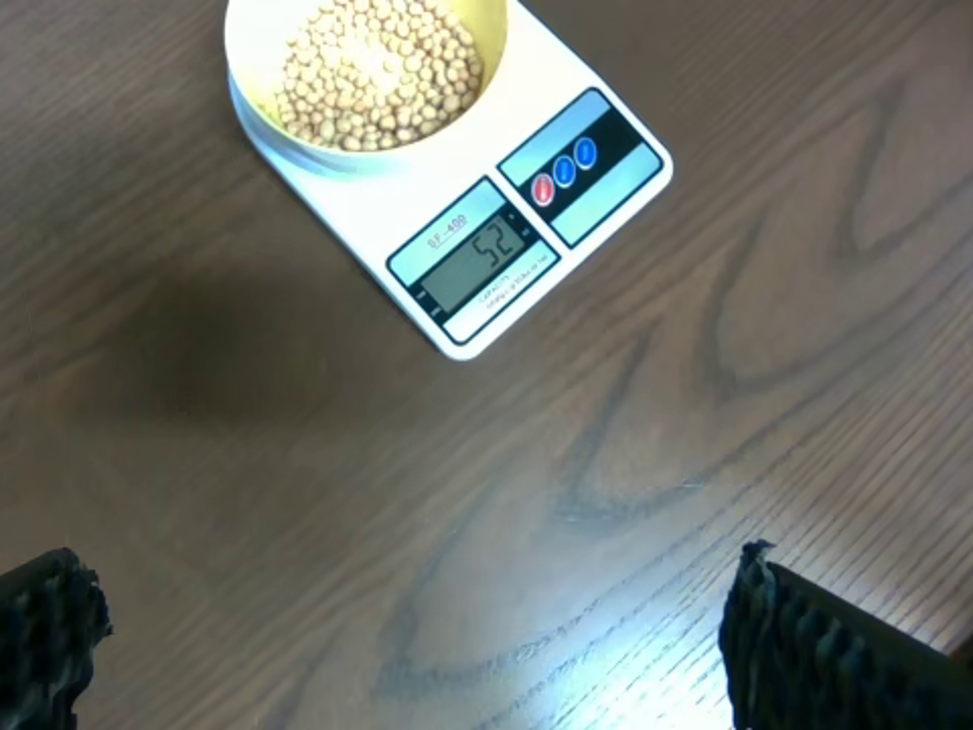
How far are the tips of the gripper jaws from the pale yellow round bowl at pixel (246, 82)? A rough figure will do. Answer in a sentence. The pale yellow round bowl at pixel (246, 82) sits 0.27m from the gripper's fingertips.
